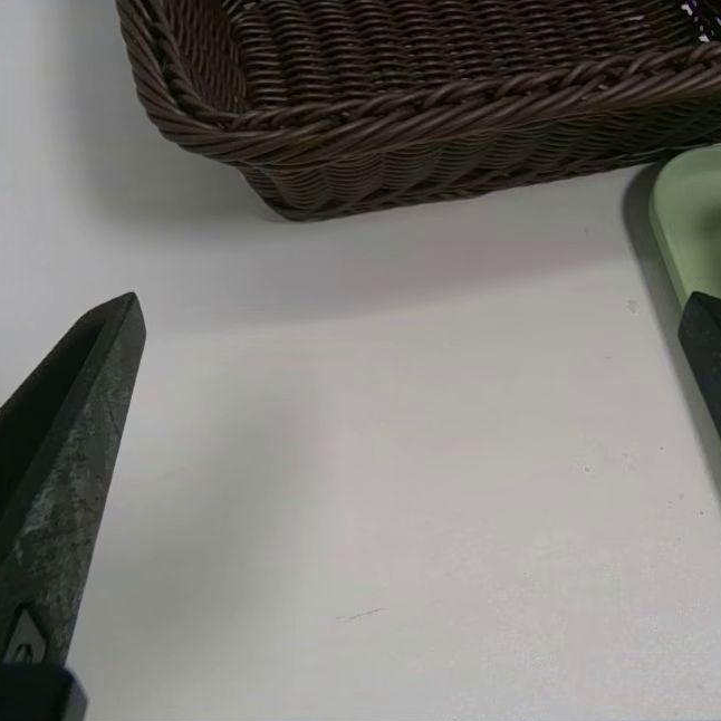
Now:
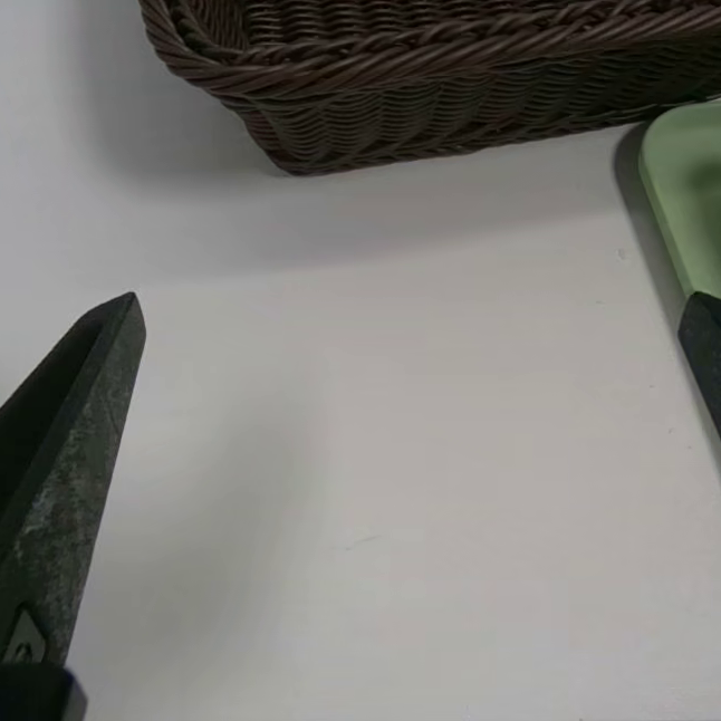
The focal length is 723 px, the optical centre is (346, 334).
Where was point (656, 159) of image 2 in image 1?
[667, 203]
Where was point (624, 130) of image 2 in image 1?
[634, 171]
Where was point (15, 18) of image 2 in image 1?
[4, 49]
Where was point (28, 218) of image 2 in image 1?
[17, 265]
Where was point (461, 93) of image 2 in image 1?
[467, 146]
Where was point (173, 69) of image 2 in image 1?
[166, 135]
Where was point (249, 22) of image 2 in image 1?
[245, 58]
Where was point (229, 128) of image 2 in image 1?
[225, 169]
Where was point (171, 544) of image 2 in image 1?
[165, 617]
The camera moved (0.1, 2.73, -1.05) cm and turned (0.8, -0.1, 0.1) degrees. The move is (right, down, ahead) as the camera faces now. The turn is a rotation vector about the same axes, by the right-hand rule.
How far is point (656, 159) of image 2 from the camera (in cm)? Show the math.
Match in image 1: (667, 203)
Lens distortion: small
Without the rotation = (667, 203) rotated by (-0.8, 0.1, -0.1) degrees = (668, 213)
Parallax in y = 213 - 159 = 54 px
Pixels from centre = 213 - 334 = -121 px
Depth = (focal length × move down - pixels from centre × move ahead) / parallax = (723 × 2.73 - (-121) × (-1.05)) / 54 = (1973.79 - 127.05) / 54 = 1846.74 / 54 = 34.2 cm
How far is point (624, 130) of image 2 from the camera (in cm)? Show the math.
Match in image 1: (634, 171)
Lens distortion: small
Without the rotation = (634, 171) rotated by (-0.8, 0.1, -0.1) degrees = (634, 181)
Parallax in y = 181 - 130 = 51 px
Pixels from centre = 181 - 334 = -153 px
Depth = (focal length × move down - pixels from centre × move ahead) / parallax = (723 × 2.73 - (-153) × (-1.05)) / 51 = (1973.79 - 160.65) / 51 = 1813.14 / 51 = 35.6 cm
